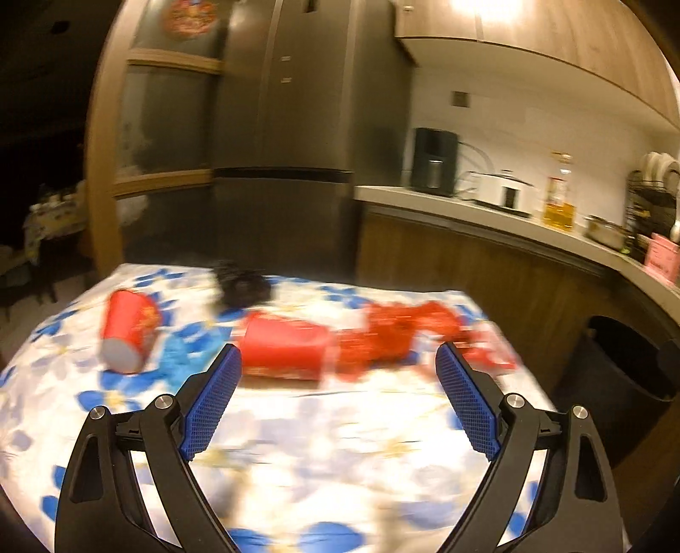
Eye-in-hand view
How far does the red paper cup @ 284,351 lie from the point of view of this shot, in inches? 8.5 in
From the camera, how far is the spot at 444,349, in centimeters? 10.3 cm
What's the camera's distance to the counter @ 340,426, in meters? 0.193 m
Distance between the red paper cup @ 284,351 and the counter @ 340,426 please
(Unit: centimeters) 7.9 cm
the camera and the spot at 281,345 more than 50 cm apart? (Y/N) N
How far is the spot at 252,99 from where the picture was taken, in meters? 0.821 m
